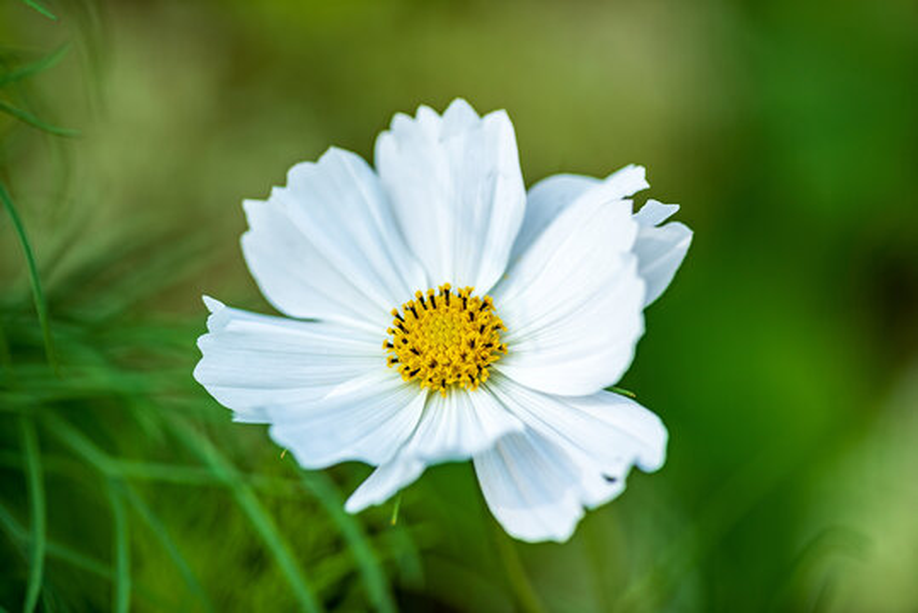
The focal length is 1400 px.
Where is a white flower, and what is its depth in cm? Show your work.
Position in the image: (450, 332)
Opposite edges: (208, 298), (631, 353)
Size in pixels = sqrt((631 - 208)^2 + (353 - 298)^2) = 427 px
Actual size: about 6.0 cm
Depth = focal length * actual size / size in pixels = 1400 * 6.0 / 427 = 19.7 cm
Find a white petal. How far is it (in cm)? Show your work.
Position in the image: (574, 300)
Opposite edges: (547, 390), (608, 184)
Size in pixels = sqrt((608 - 547)^2 + (390 - 184)^2) = 215 px
Actual size: about 2.9 cm
Depth = focal length * actual size / size in pixels = 1400 * 2.9 / 215 = 18.9 cm
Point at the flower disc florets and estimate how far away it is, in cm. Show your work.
Position in the image: (445, 339)
Opposite edges: (384, 346), (504, 329)
Size in pixels = sqrt((504 - 384)^2 + (346 - 329)^2) = 121 px
Actual size: about 1.7 cm
Depth = focal length * actual size / size in pixels = 1400 * 1.7 / 121 = 19.7 cm
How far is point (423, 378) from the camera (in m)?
0.199
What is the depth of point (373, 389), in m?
0.196
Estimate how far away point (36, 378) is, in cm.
24.4
